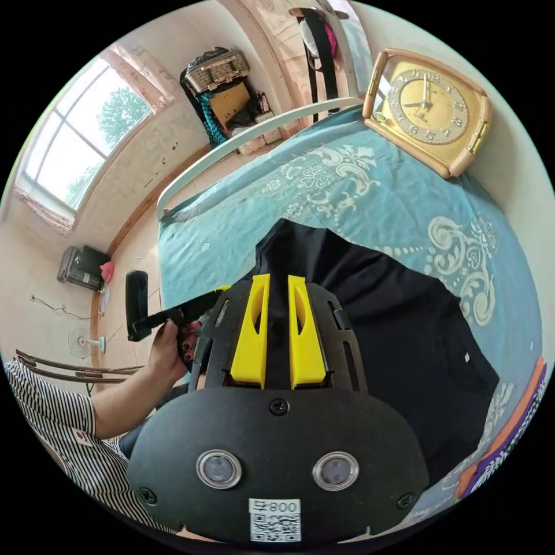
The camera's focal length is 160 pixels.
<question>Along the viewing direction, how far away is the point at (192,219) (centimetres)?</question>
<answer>49.0</answer>
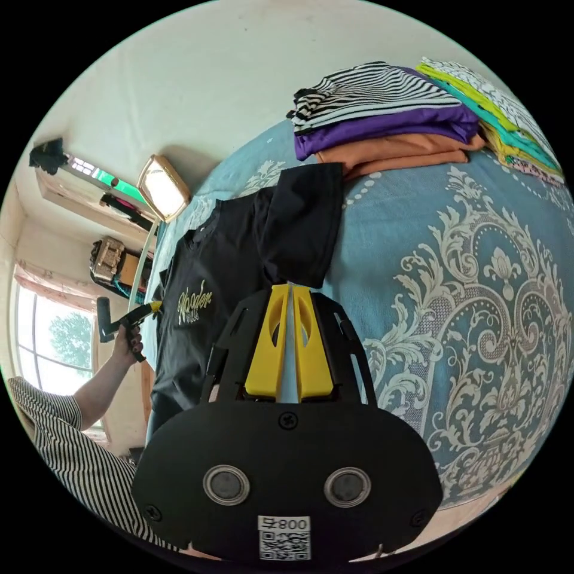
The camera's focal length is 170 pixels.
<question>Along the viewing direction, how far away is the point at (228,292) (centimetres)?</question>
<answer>35.1</answer>
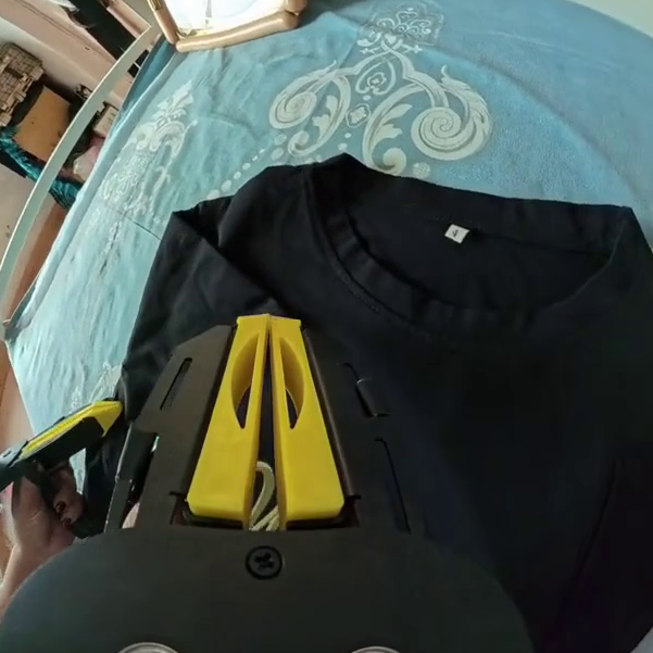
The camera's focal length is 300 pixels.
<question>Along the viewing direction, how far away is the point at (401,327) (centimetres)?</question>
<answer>24.5</answer>
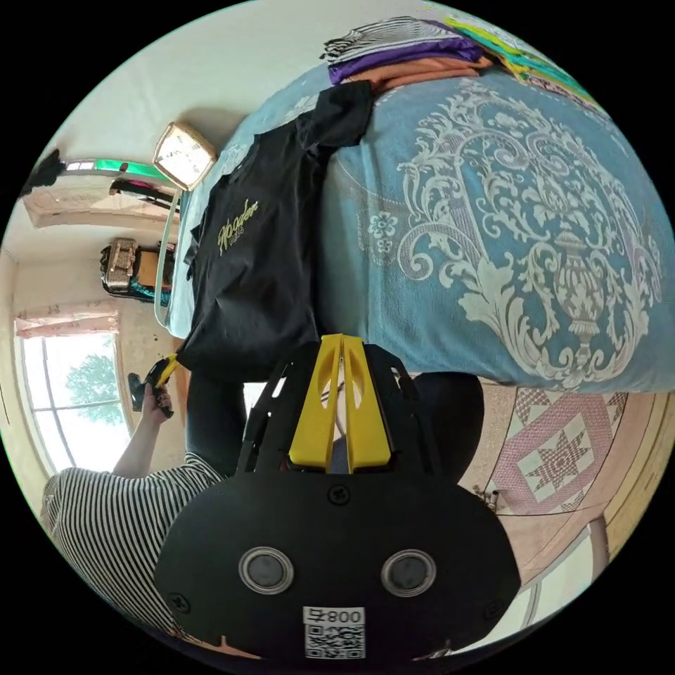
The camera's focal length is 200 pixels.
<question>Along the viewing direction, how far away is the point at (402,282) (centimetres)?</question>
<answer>22.9</answer>
